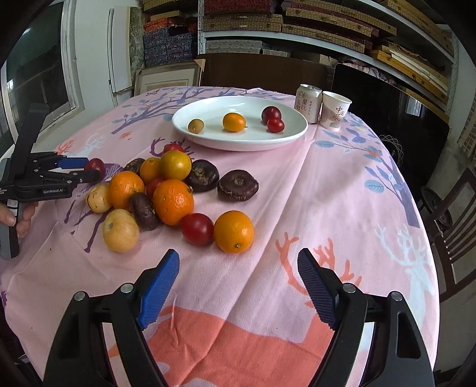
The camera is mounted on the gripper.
**Sliding the paper cup straight sideways in the image until it meets the orange near (x=233, y=230), which direction would it travel: right or left?
1) right
2) left**
2

**Which way would you flick the orange near (x=233, y=230), left or right from the camera's view, to shrink its gap to the paper cup?
1) left
2) right**
2

**Looking from the bottom of the picture upward, is the paper cup seen earlier than the orange near (x=233, y=230)?
1) yes
2) no**
2

